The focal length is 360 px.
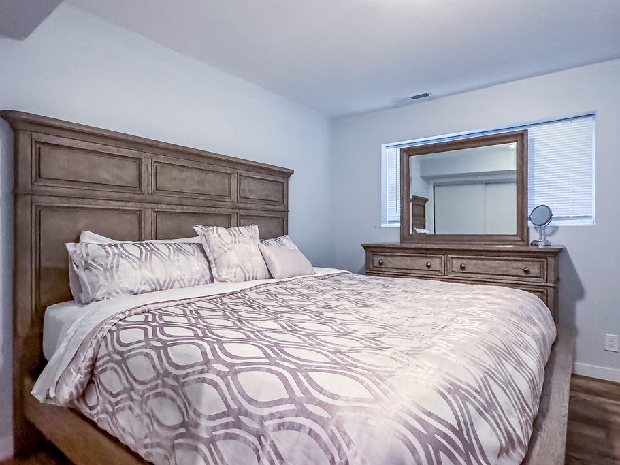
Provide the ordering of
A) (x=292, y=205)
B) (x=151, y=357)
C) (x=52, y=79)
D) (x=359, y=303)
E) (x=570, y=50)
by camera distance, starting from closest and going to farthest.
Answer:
1. (x=151, y=357)
2. (x=359, y=303)
3. (x=52, y=79)
4. (x=570, y=50)
5. (x=292, y=205)

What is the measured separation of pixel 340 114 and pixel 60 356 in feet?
10.9

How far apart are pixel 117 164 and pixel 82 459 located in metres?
1.55

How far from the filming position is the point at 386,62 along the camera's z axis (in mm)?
2718

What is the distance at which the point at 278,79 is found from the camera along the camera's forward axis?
121 inches

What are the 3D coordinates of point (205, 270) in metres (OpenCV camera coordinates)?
(-0.62, 0.23, 2.20)

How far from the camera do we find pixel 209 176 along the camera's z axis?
108 inches

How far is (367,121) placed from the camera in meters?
3.87

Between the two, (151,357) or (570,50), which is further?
(570,50)

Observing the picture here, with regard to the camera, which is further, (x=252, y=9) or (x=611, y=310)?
(x=611, y=310)

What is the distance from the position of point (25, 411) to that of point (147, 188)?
1331mm

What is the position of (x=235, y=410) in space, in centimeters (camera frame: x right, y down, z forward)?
(-18, 42, 86)

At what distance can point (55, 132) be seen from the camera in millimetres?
1955

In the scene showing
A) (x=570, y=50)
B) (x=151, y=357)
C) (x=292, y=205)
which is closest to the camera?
(x=151, y=357)

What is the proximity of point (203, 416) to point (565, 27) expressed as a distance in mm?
2826

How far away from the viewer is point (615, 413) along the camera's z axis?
2158 millimetres

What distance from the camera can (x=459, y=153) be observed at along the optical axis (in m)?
3.27

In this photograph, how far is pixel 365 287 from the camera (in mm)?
2165

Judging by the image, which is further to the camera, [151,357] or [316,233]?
[316,233]

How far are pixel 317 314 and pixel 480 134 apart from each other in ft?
8.58

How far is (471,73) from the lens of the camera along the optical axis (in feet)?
9.47

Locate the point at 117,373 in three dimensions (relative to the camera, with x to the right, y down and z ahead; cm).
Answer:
(-63, 46, 120)

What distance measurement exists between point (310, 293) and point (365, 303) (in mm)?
384
